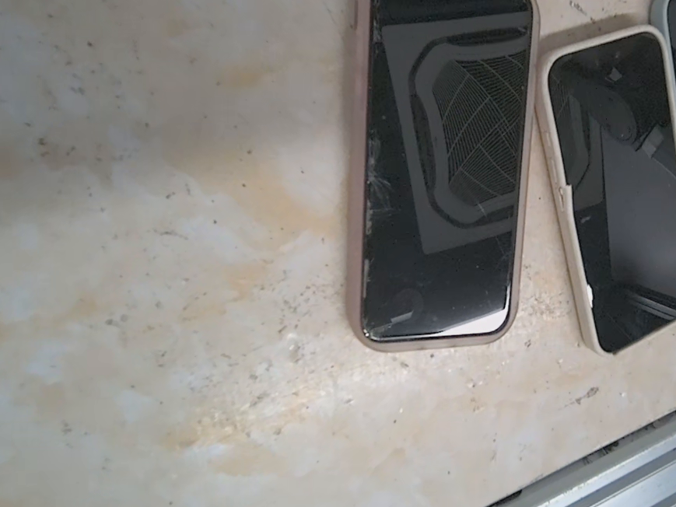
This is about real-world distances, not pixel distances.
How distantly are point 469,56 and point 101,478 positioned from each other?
211 mm

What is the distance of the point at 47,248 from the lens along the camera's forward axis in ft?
0.69

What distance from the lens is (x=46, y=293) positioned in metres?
0.21

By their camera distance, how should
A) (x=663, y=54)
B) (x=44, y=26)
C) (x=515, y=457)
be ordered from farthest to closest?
(x=515, y=457)
(x=663, y=54)
(x=44, y=26)

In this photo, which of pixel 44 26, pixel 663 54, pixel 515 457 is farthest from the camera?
pixel 515 457

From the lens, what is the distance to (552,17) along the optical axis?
22.4 centimetres

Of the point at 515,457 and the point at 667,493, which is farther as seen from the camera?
the point at 667,493

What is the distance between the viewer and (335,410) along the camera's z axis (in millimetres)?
239

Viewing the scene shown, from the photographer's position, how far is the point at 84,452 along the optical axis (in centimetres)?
22.5

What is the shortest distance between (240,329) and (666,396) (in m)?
0.24

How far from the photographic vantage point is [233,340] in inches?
8.90

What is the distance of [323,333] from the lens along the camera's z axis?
231 millimetres

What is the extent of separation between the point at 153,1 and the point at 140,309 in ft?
0.34

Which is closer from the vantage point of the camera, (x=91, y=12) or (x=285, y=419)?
(x=91, y=12)

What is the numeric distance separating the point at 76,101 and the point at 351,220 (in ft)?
0.32

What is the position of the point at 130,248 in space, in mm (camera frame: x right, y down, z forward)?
(-70, -2, 214)

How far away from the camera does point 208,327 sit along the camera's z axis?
8.80 inches

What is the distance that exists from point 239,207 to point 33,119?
6.7 cm

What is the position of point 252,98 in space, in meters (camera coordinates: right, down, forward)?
(-0.029, -0.055, 0.210)

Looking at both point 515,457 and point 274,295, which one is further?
point 515,457

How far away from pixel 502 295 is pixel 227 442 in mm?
130

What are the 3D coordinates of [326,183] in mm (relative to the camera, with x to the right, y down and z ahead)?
(-2, -27, 221)

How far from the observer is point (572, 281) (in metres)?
0.25
